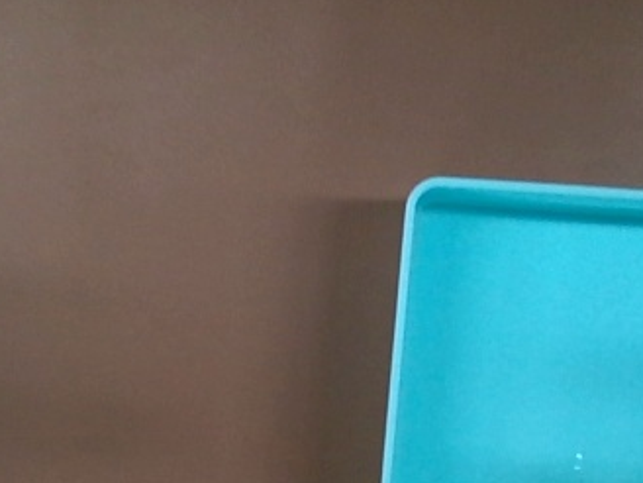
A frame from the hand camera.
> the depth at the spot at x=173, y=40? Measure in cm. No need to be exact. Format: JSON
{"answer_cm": 46}
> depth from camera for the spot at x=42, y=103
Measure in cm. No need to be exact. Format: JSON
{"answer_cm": 47}
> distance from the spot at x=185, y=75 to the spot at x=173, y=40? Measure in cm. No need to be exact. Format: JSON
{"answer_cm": 2}
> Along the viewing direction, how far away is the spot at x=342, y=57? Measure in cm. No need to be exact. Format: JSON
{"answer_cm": 45}
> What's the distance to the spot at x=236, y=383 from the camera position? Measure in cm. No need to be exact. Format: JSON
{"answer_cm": 47}
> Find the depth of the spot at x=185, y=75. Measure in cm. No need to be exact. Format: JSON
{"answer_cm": 46}
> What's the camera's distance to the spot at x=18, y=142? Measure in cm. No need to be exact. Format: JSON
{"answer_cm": 47}
